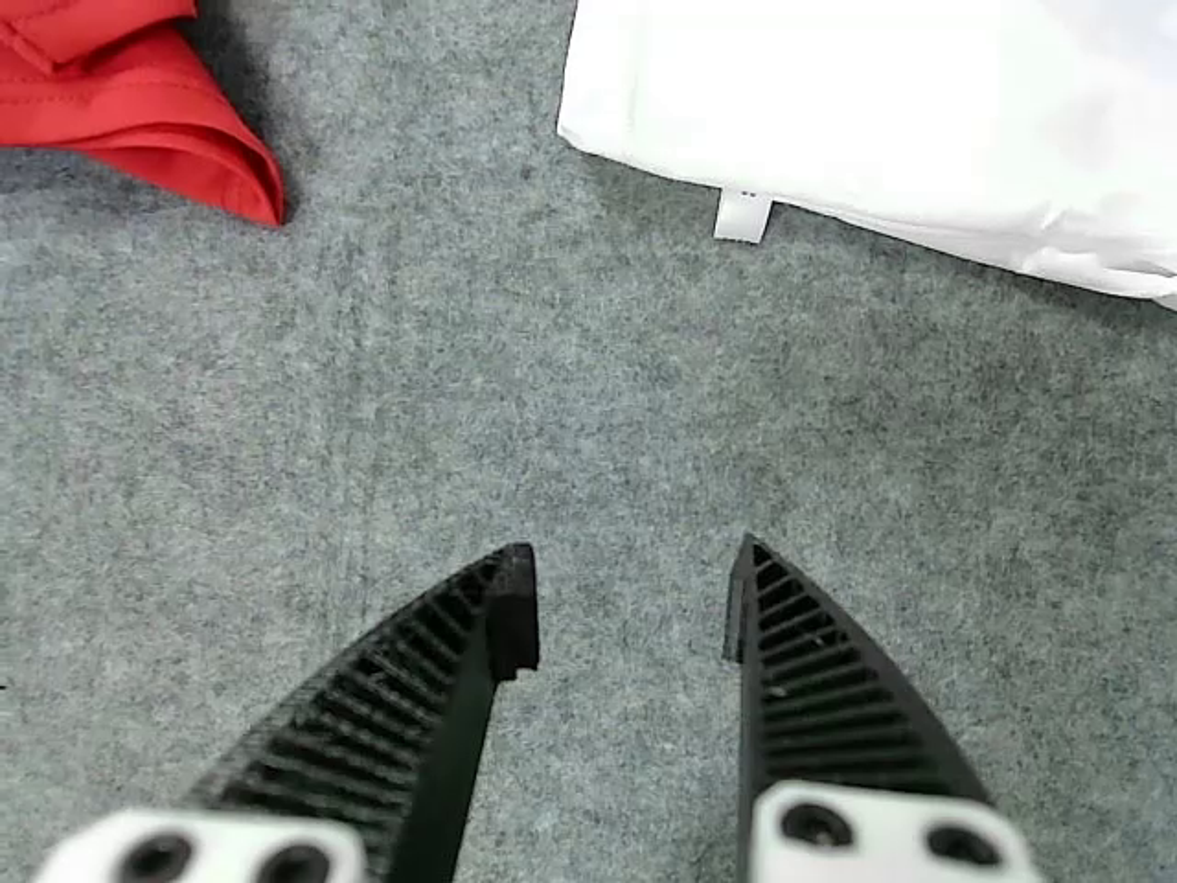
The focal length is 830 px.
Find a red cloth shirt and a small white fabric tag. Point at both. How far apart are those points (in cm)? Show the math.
Red cloth shirt: at (129, 91), depth ~ 22.4 cm
Small white fabric tag: at (742, 214), depth ~ 24.3 cm
Offset in the image plane ~ 17.0 cm
Depth offset = 24.3 - 22.4 = 1.9 cm
Total distance = sqrt(offset in the image plane**2 + depth offset**2) = sqrt(17.0**2 + 1.9**2) = 17.1 cm
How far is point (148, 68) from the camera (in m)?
0.225
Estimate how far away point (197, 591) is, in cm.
25.4
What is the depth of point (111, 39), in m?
0.217
